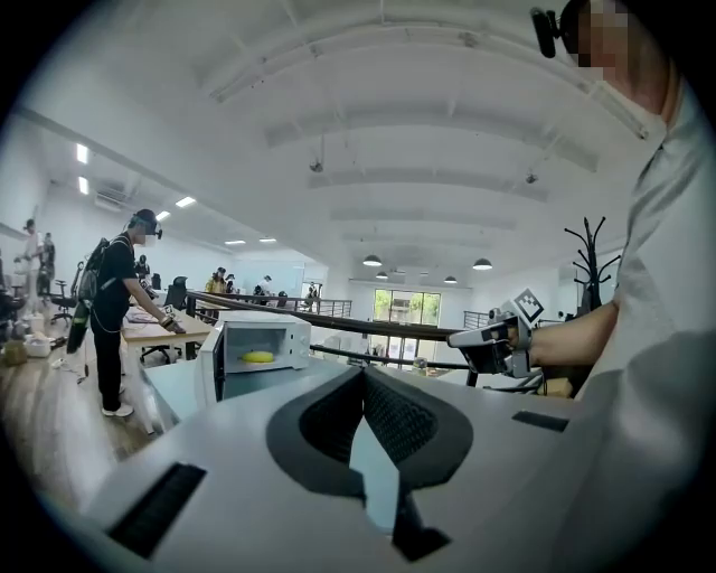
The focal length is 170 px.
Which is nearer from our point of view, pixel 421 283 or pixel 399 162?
pixel 399 162

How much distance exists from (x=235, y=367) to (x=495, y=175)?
4.737 meters

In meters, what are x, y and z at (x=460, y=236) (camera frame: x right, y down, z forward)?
(3.241, -1.600, 4.825)

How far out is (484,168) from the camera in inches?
98.31

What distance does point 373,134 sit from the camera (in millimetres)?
2286

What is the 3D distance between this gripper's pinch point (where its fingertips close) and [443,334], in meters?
1.023

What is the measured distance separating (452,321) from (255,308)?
22.236 ft

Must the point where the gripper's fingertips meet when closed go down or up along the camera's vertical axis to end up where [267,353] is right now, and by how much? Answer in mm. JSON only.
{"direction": "down", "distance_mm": 277}

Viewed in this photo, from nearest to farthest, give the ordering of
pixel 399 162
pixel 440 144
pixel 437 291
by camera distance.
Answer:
pixel 440 144
pixel 399 162
pixel 437 291

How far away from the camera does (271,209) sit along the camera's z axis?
279.4 centimetres

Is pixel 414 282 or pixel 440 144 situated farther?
pixel 414 282

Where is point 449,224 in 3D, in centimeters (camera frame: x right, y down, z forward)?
(259.5, -179.6, 437.4)

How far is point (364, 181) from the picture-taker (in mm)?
3333

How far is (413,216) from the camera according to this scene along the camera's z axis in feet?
14.313

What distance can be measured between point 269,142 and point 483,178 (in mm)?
4217

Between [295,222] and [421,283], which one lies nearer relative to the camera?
[295,222]

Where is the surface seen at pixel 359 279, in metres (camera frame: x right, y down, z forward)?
(0.024, -0.284, 6.485)

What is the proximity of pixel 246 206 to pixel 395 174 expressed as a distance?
296.7 centimetres

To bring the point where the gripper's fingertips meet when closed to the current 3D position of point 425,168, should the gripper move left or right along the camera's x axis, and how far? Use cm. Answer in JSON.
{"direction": "right", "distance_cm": 134.0}

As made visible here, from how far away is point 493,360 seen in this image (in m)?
0.260

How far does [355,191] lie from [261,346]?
4.016 meters

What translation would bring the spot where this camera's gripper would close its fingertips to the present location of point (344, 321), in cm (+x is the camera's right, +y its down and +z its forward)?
(-10.7, 17.9, 98.6)

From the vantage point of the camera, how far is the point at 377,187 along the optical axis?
3569mm

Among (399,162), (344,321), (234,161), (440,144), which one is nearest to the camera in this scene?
(344,321)

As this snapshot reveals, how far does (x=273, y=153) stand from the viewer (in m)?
2.410

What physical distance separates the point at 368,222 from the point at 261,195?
312.1cm

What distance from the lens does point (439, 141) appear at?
222.1 cm
